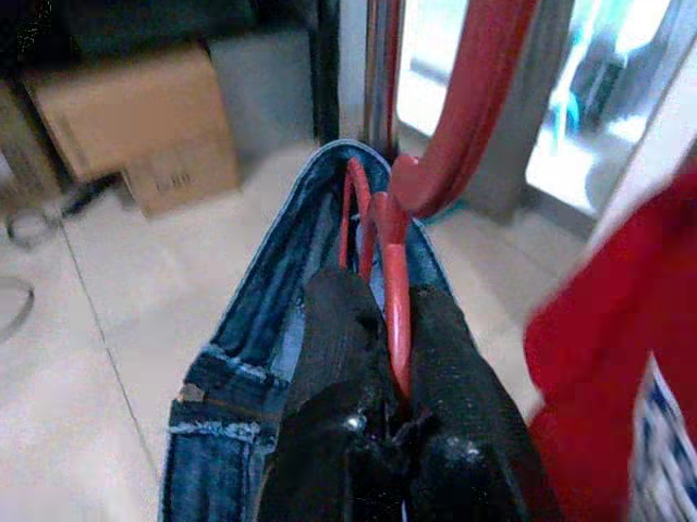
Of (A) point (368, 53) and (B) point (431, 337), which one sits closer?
(B) point (431, 337)

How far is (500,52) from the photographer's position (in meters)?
0.060

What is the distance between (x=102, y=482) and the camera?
2.675ft

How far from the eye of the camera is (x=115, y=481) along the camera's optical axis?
32.17 inches

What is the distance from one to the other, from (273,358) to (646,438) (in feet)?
0.708

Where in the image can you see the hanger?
(395, 273)

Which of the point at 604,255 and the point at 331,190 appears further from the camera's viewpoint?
the point at 604,255

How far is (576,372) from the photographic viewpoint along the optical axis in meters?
0.329

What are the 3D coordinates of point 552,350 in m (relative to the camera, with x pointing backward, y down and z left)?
(-0.355, 0.077, -0.170)

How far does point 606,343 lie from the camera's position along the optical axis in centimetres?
30.3

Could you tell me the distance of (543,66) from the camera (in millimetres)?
1019

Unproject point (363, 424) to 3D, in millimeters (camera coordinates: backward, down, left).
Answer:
(-58, 22, -3)

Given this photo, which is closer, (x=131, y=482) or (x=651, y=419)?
(x=651, y=419)

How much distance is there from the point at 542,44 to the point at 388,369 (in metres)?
1.149

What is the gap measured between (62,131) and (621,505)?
1413 millimetres

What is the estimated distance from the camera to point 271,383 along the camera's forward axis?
8.63 inches

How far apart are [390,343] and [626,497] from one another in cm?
28.1

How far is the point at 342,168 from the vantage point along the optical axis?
0.215 m
